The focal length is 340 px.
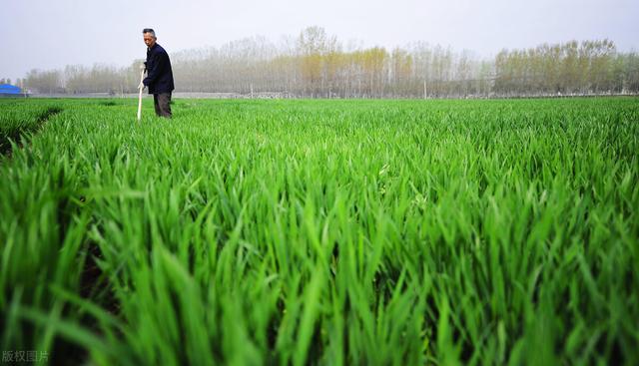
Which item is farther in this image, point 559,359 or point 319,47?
point 319,47

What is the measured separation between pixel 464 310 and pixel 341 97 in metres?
63.5

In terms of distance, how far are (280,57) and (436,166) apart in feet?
237

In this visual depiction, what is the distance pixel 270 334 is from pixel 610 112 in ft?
26.0

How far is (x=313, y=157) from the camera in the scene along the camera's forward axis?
5.78 feet

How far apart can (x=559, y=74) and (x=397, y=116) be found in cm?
6547

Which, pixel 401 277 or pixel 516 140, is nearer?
pixel 401 277

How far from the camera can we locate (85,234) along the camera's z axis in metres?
1.03

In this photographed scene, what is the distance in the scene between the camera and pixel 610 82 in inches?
2140

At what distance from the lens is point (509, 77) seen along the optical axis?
60219 millimetres

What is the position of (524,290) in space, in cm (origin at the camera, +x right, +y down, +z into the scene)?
(37, 19, 61)

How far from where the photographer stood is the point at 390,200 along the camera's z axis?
1276 millimetres

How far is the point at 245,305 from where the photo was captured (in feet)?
1.83

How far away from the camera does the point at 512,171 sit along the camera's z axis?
152 centimetres

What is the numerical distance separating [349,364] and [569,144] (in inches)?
98.9

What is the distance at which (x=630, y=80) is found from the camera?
54.2 metres

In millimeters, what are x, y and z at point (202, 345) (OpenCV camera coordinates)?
(-145, 201, 417)

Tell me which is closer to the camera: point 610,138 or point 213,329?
point 213,329

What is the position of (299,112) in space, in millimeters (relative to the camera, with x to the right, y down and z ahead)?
(-468, -1620, 7707)

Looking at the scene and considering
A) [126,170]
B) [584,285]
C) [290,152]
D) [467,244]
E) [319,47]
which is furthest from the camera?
[319,47]

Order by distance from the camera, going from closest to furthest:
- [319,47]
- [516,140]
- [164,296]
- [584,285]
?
[164,296] → [584,285] → [516,140] → [319,47]

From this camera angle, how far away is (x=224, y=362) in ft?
1.51

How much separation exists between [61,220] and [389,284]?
3.19 ft
